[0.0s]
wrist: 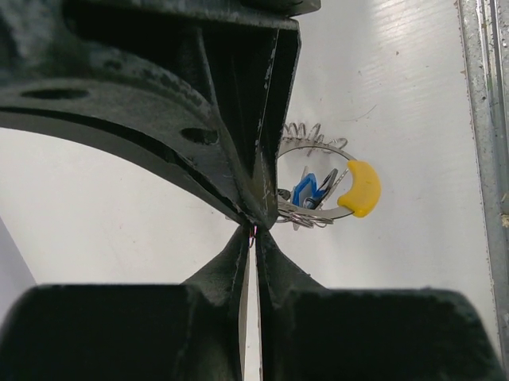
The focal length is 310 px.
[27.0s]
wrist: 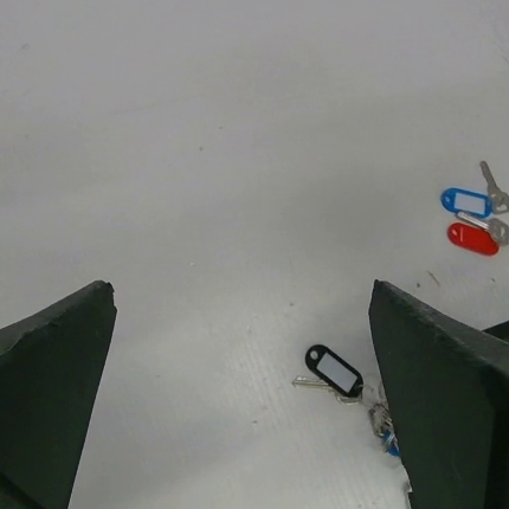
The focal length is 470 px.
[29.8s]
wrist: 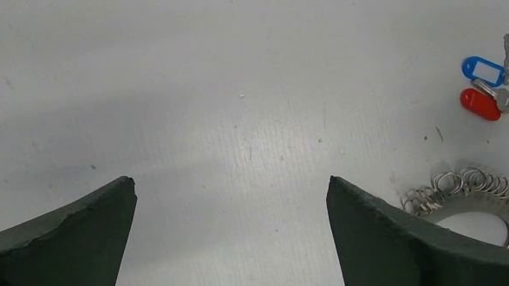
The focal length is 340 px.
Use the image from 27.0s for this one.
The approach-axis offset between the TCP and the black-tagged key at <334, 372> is 6cm.
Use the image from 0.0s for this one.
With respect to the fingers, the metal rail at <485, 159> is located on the right.
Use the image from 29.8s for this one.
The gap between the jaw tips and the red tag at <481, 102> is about 32cm.
